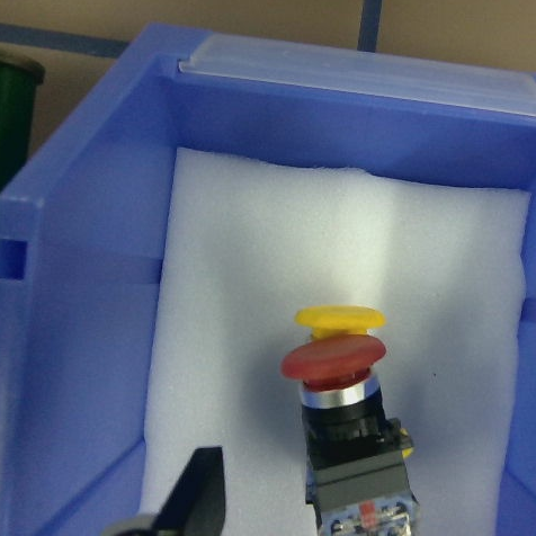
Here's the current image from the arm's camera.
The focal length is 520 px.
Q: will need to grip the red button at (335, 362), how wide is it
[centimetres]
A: approx. 2.0 centimetres
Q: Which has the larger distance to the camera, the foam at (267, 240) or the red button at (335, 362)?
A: the foam
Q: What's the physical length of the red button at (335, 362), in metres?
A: approx. 0.038 metres
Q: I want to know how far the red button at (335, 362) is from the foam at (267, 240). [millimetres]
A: approx. 80 millimetres
